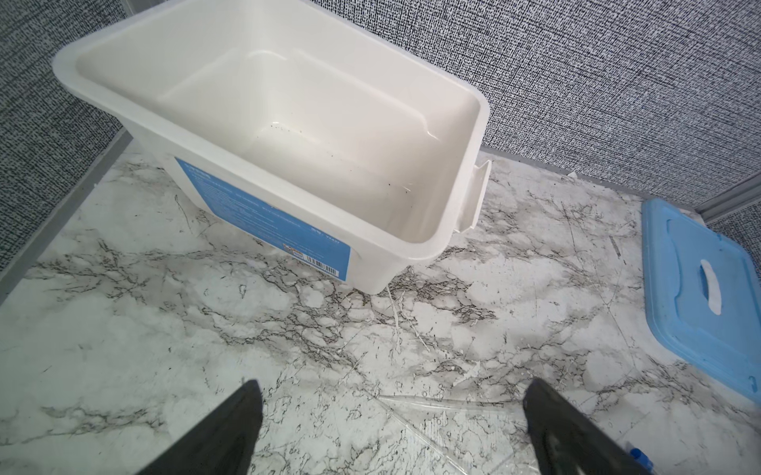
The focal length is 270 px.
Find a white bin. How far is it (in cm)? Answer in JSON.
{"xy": [310, 132], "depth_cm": 43.4}
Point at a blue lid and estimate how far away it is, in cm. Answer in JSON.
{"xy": [701, 281], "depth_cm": 49.9}
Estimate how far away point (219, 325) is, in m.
0.298
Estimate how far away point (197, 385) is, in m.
0.270
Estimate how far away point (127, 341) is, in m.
0.272
